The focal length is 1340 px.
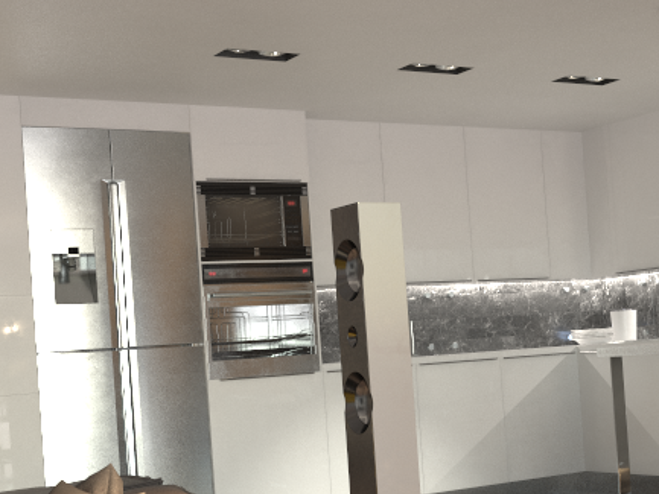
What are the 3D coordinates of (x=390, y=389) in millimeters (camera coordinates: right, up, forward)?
(90, -216, 2051)

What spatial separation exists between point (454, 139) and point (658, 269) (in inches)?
62.9

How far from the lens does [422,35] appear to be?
6351mm

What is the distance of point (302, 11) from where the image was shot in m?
5.87

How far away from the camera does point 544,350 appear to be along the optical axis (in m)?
8.74

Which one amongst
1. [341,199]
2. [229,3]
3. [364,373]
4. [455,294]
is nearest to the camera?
[364,373]

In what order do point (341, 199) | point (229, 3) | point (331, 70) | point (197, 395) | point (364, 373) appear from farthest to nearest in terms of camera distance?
point (341, 199) > point (197, 395) > point (331, 70) > point (229, 3) > point (364, 373)

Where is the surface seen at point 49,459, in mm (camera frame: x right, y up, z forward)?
(-1415, -1112, 7401)

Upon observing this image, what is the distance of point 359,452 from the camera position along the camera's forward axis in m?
2.08

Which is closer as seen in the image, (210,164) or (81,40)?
(81,40)

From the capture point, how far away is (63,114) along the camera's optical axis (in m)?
7.61

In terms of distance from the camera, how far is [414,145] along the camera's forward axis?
877cm

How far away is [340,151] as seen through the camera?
8.55m

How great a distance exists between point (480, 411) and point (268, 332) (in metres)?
1.48

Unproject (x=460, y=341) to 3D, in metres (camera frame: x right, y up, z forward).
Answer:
(0.87, -0.64, 9.16)

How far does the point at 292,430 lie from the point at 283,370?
1.17ft

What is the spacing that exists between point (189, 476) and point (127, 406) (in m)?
0.51

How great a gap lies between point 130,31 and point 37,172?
5.26 feet

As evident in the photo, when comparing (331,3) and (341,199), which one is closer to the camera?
(331,3)

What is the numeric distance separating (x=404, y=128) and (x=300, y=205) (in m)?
1.03

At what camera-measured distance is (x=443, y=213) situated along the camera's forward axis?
882 cm

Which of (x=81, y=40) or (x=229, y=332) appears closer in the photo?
(x=81, y=40)

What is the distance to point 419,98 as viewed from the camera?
7897 millimetres
